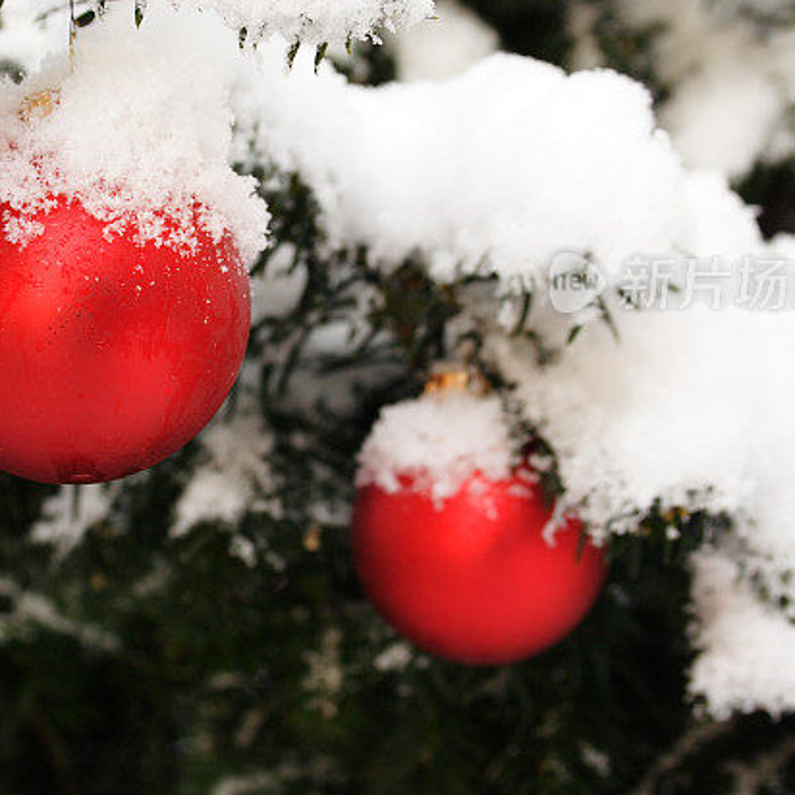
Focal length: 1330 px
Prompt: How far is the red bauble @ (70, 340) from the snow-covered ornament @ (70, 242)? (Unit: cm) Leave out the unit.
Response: 1.8

